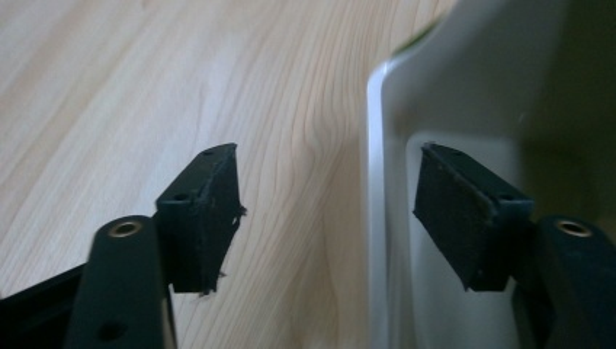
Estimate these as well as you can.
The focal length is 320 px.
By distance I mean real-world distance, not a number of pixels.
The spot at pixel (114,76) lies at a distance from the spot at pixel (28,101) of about 4.9 centimeters.
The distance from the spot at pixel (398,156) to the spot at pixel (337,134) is 3.9 centimeters.
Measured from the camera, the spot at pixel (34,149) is 17.5 centimeters away.
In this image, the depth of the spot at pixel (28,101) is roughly 18.4 centimeters.
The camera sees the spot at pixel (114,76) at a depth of 19.4 centimeters.
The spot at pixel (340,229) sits 17.6 centimeters from the camera.
